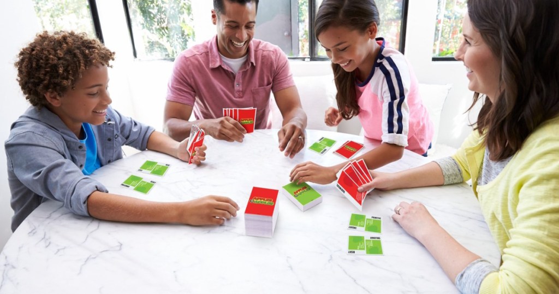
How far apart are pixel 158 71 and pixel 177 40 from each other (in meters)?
0.43

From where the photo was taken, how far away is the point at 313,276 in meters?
0.86

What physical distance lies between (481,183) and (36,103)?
163cm

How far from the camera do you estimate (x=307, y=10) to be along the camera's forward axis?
3.19 metres

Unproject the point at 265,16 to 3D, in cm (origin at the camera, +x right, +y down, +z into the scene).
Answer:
(-15, -134, 342)

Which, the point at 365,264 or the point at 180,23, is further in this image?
the point at 180,23

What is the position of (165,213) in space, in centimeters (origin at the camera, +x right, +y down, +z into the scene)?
(-37, 21, 107)

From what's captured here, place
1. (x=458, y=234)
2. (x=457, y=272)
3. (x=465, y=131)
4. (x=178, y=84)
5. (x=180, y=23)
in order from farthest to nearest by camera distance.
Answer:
(x=180, y=23) > (x=465, y=131) > (x=178, y=84) > (x=458, y=234) > (x=457, y=272)

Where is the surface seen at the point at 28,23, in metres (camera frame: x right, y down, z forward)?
(-1.76, -0.87, 2.33)

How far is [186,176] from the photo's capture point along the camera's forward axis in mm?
1372

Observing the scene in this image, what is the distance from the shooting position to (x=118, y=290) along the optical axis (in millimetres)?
839

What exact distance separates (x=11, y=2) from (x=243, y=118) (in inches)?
72.6

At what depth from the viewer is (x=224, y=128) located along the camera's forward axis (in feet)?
5.41

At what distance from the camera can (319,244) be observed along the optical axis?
97 centimetres

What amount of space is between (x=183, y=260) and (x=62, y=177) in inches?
21.4

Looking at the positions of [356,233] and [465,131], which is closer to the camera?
[356,233]

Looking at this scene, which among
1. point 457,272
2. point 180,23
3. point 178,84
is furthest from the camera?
point 180,23

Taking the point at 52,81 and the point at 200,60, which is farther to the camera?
the point at 200,60

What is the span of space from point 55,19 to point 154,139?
2.35 meters

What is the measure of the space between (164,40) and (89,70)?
2676mm

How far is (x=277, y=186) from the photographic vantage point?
1.29m

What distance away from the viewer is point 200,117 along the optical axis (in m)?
2.22

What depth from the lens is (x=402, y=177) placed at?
1.23m
